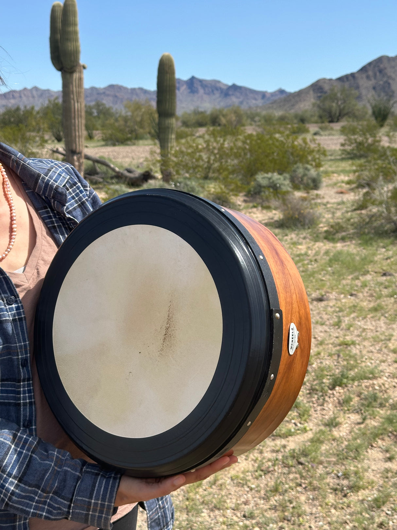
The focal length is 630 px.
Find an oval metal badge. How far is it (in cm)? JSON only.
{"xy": [292, 338], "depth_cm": 83.4}
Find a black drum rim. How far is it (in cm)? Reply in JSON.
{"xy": [256, 352], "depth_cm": 76.6}
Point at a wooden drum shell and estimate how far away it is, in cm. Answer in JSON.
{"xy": [244, 335], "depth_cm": 76.6}
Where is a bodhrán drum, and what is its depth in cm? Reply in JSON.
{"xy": [170, 333], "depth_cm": 84.4}
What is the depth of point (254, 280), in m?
0.791
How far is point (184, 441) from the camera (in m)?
0.777
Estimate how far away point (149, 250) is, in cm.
86.2
